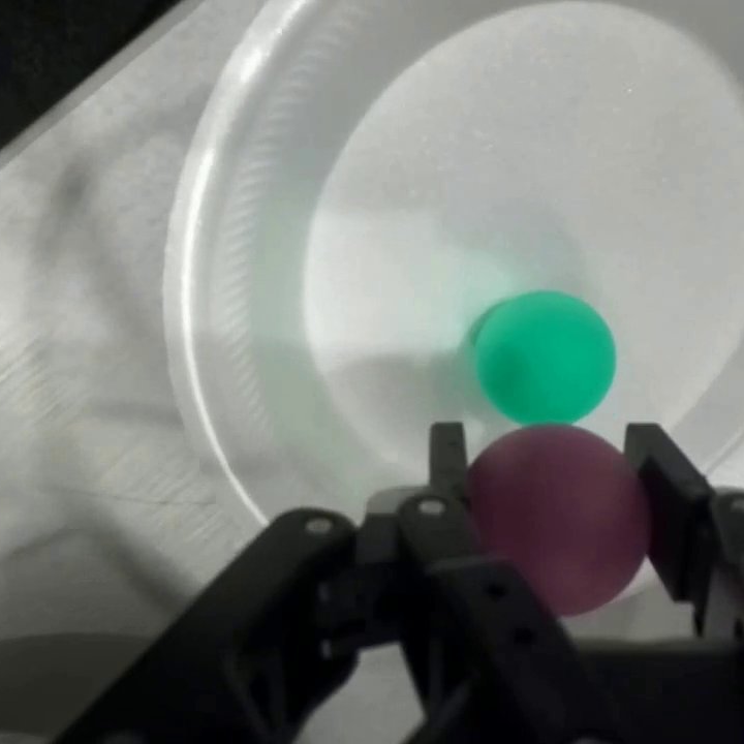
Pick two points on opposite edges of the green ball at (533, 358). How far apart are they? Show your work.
Physical size ≈ 4.3 cm
Opposite edges: (469, 358), (616, 358)
Size in the image = 616 - 469 = 147 px
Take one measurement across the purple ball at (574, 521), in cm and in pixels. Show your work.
Physical size ≈ 3.8 cm
Opposite edges: (492, 443), (634, 578)
Size in the image = sqrt((634 - 492)^2 + (578 - 443)^2) = 196 px
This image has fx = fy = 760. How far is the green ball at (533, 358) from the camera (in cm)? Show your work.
Distance from the camera = focal length * physical size / size in the image = 760 * 4.3 / 147 = 22.2 cm
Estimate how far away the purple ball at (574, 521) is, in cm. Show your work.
Distance from the camera = focal length * physical size / size in the image = 760 * 3.8 / 196 = 14.7 cm
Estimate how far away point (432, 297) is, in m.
0.23
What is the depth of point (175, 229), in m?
0.18
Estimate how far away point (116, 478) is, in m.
0.22
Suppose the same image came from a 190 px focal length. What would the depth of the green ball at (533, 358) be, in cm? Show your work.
Distance from the camera = focal length * physical size / size in the image = 190 * 4.3 / 147 = 5.6 cm
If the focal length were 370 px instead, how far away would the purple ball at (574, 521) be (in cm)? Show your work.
Distance from the camera = focal length * physical size / size in the image = 370 * 3.8 / 196 = 7.2 cm
